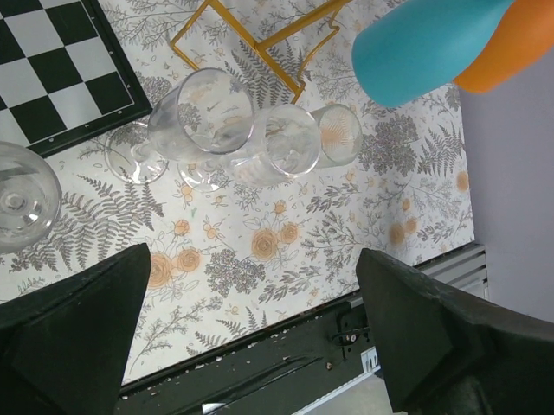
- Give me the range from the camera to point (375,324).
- about 13.2 cm
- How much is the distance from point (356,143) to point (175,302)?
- about 27.7 cm
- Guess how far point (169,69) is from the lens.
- about 42.4 cm
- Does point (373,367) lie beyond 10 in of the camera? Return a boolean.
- true
